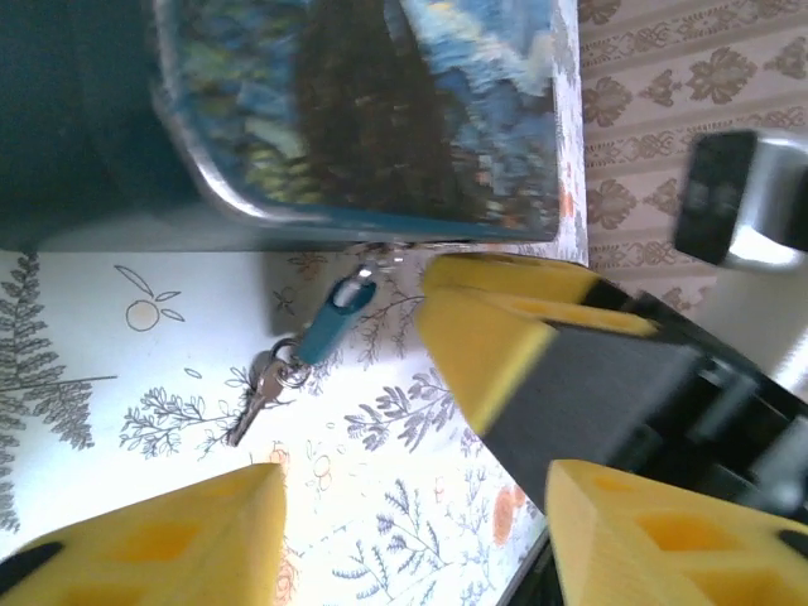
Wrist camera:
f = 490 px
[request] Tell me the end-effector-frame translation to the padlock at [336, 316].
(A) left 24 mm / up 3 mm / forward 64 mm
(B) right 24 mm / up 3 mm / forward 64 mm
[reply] A
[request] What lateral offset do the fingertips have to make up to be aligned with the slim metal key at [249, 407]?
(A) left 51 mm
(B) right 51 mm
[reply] A
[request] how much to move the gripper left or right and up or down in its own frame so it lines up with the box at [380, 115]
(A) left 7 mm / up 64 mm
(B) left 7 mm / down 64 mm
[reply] A
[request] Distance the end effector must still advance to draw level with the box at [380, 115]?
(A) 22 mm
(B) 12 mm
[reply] A
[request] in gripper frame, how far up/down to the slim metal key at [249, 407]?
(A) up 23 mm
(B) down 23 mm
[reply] B
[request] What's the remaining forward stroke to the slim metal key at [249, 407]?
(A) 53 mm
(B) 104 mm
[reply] A
